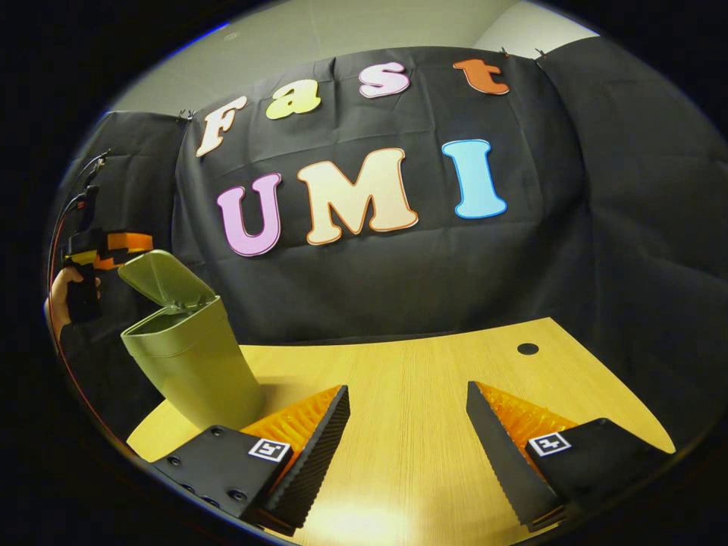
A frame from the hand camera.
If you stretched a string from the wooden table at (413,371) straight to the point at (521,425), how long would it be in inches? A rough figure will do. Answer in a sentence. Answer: The distance of the wooden table at (413,371) from the point at (521,425) is about 19in.
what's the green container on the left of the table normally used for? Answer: It looks like a small trash bin, used for holding rubbish.
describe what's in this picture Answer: A fisheye view of two gripper fingers over a light wooden table with a green bin on the left, a hand holding an orange and black device at the far left, and colourful letters spelling "Fast UMI" on a black cloth backdrop.
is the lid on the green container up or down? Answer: Up, it's open
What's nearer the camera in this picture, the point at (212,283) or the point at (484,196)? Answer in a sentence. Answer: Of the point at (484,196) and the point at (212,283), the one nearer the lens is the point at (484,196).
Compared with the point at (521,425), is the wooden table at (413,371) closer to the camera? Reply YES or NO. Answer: NO
